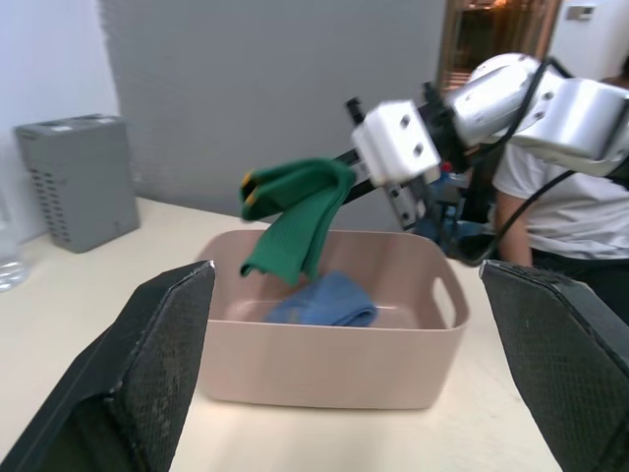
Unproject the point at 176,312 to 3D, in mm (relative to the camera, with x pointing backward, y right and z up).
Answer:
(-74, -26, -16)

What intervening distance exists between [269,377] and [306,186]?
159mm

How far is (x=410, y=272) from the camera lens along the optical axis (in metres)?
0.427

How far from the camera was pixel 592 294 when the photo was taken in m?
0.071

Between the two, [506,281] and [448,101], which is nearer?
[506,281]

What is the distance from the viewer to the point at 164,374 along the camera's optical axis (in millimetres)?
68

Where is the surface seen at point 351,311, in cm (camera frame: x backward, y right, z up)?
(-37.0, 3.6, -7.6)

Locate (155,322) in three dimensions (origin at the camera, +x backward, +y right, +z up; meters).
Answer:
(-0.066, -0.027, -0.016)

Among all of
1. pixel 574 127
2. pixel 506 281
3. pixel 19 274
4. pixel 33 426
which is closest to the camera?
pixel 33 426

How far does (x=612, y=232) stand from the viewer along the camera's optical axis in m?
0.906

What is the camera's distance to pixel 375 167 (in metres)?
0.259

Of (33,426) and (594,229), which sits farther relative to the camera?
(594,229)

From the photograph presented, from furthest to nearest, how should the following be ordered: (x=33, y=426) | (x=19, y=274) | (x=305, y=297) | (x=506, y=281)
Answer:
(x=19, y=274), (x=305, y=297), (x=506, y=281), (x=33, y=426)

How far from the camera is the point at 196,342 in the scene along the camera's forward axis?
0.085 meters

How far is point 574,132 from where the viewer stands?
0.268 meters

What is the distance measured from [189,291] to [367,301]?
31.5 cm

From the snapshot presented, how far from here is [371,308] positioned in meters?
0.377

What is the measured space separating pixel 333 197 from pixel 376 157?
5.8cm

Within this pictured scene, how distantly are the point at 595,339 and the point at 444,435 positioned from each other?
0.294 meters

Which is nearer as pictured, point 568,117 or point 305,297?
point 568,117

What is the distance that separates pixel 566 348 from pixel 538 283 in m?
0.013

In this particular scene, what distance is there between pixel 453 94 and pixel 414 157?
7.6 centimetres

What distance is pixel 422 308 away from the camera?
41.2cm
